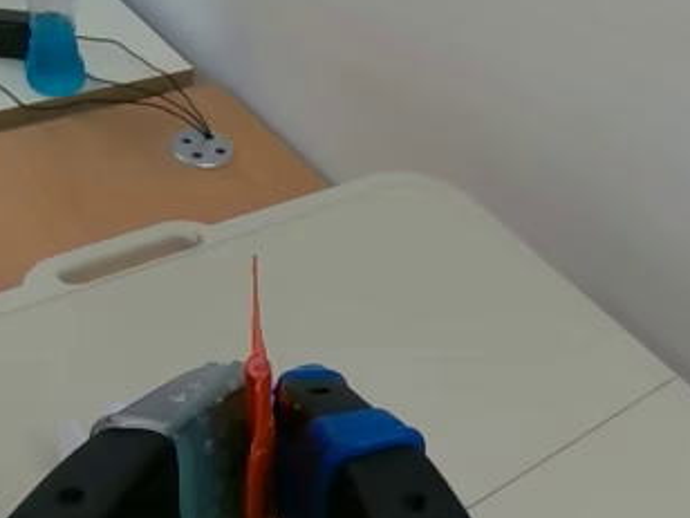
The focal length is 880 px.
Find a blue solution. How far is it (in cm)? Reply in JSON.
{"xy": [54, 59], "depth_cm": 105.7}
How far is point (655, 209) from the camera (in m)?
0.74
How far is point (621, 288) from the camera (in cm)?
79.6
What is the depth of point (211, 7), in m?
1.12
